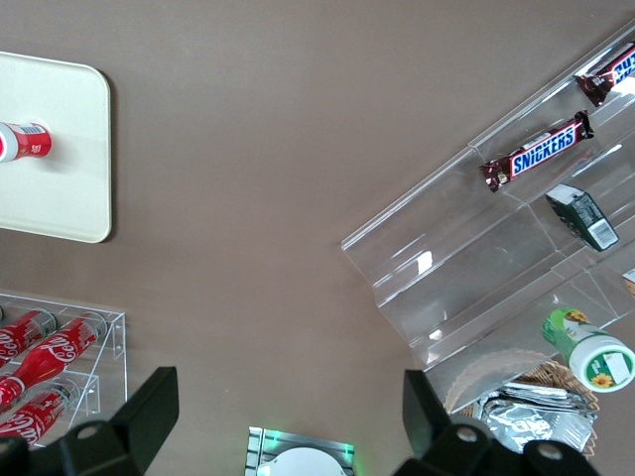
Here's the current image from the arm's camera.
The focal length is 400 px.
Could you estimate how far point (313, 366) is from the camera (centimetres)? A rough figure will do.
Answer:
Approximately 67 centimetres
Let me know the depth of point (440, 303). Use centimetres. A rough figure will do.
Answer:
Approximately 62 centimetres
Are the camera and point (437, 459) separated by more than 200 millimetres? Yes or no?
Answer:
No
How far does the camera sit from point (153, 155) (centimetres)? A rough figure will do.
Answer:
Approximately 58 centimetres
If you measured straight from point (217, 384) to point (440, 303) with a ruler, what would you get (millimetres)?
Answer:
Approximately 412 millimetres
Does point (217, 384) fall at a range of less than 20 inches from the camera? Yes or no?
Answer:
No
